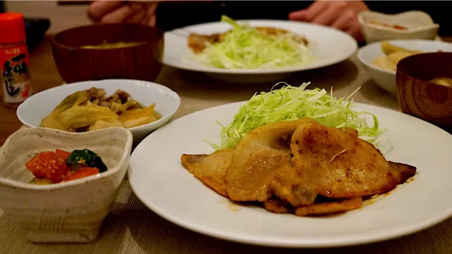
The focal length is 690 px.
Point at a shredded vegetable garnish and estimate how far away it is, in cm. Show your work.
Location: (295, 110)
Edges: (219, 123), (371, 114)
Size in pixels = √((371 - 219)² + (123 - 114)²) = 152 px
Physical size ≈ 13.6 cm
Depth = focal length × physical size / size in pixels = 690 × 13.6 / 152 = 61.7 cm
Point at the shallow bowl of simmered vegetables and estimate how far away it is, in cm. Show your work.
Location: (101, 106)
Edges: (16, 111), (179, 104)
Size in pixels = √((179 - 16)² + (111 - 104)²) = 163 px
Physical size ≈ 15.4 cm
Depth = focal length × physical size / size in pixels = 690 × 15.4 / 163 = 65.2 cm
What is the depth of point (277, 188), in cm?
51.5
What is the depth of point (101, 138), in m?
0.551
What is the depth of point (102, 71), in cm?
71.4
